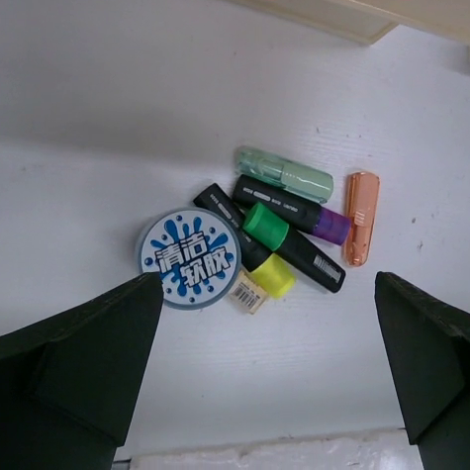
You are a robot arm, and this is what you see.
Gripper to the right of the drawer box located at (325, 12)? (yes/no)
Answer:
no
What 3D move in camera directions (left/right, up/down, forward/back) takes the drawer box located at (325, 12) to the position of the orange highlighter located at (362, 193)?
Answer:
right 1.4 inches, down 5.7 inches, forward 1.2 inches
